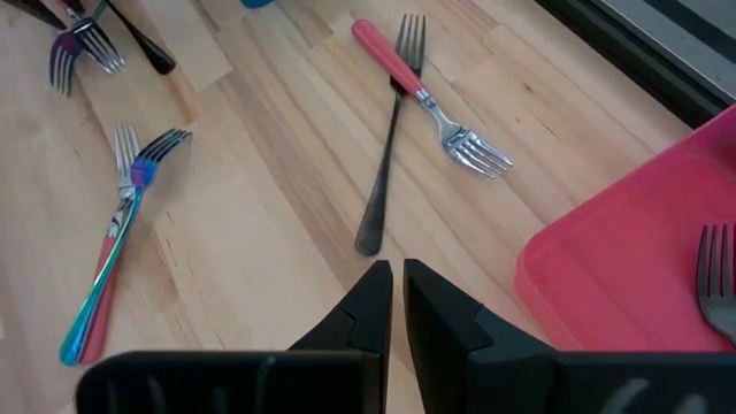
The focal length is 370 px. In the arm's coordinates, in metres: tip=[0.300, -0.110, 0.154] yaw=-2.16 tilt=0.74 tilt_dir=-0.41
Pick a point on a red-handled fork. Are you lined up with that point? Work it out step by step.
Red-handled fork: pixel (466, 147)
Going straight down, the gripper lands at: (418, 318)
Gap right in the picture: about 0.043 m
Gap up in the picture: about 0.128 m
Picture right, in the arm's axes = (cos(yaw), sin(yaw)) = (cos(-2.16), sin(-2.16)) = (-0.556, -0.831)
Picture up, in the arm's axes = (-sin(yaw), cos(yaw)) = (0.831, -0.556)
Move = gap right * picture right + gap up * picture up = 0.043 * (-0.556, -0.831) + 0.128 * (0.831, -0.556) = (0.082, -0.107) m
Goal = tip + move = (0.300, -0.110) + (0.082, -0.107) = (0.382, -0.217) m
Distance to move = sqrt(0.082^2 + (-0.107)^2) = 0.135 m
Lined up (within 0.02 m)? 0.135 >= 0.02, so no
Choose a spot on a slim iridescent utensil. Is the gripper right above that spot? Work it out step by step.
Slim iridescent utensil: pixel (150, 159)
Going straight down, the gripper lands at: (418, 318)
Gap right in the picture: about -0.211 m
Gap up in the picture: about 0.126 m
Picture right, in the arm's axes = (cos(yaw), sin(yaw)) = (cos(-2.16), sin(-2.16)) = (-0.556, -0.831)
Picture up, in the arm's axes = (-sin(yaw), cos(yaw)) = (0.831, -0.556)
Move = gap right * picture right + gap up * picture up = -0.211 * (-0.556, -0.831) + 0.126 * (0.831, -0.556) = (0.222, 0.105) m
Goal = tip + move = (0.300, -0.110) + (0.222, 0.105) = (0.522, -0.005) m
Distance to move = sqrt(0.222^2 + 0.105^2) = 0.246 m
Lined up (within 0.02 m)? 0.246 >= 0.02, so no
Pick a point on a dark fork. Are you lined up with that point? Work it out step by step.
Dark fork: pixel (717, 298)
Going straight down, the gripper lands at: (418, 318)
Gap right in the picture: about 0.186 m
Gap up in the picture: about 0.010 m
Picture right, in the arm's axes = (cos(yaw), sin(yaw)) = (cos(-2.16), sin(-2.16)) = (-0.556, -0.831)
Picture up, in the arm's axes = (-sin(yaw), cos(yaw)) = (0.831, -0.556)
Move = gap right * picture right + gap up * picture up = 0.186 * (-0.556, -0.831) + 0.010 * (0.831, -0.556) = (-0.095, -0.160) m
Goal = tip + move = (0.300, -0.110) + (-0.095, -0.160) = (0.205, -0.270) m
Distance to move = sqrt((-0.095)^2 + (-0.160)^2) = 0.186 m
Lined up (within 0.02 m)? 0.186 >= 0.02, so no
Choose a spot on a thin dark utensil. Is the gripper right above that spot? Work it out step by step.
Thin dark utensil: pixel (162, 62)
Going straight down, the gripper lands at: (418, 318)
Gap right in the picture: about -0.237 m
Gap up in the picture: about 0.242 m
Picture right, in the arm's axes = (cos(yaw), sin(yaw)) = (cos(-2.16), sin(-2.16)) = (-0.556, -0.831)
Picture up, in the arm's axes = (-sin(yaw), cos(yaw)) = (0.831, -0.556)
Move = gap right * picture right + gap up * picture up = -0.237 * (-0.556, -0.831) + 0.242 * (0.831, -0.556) = (0.333, 0.062) m
Goal = tip + move = (0.300, -0.110) + (0.333, 0.062) = (0.633, -0.048) m
Distance to move = sqrt(0.333^2 + 0.062^2) = 0.339 m
Lined up (within 0.02 m)? 0.339 >= 0.02, so no
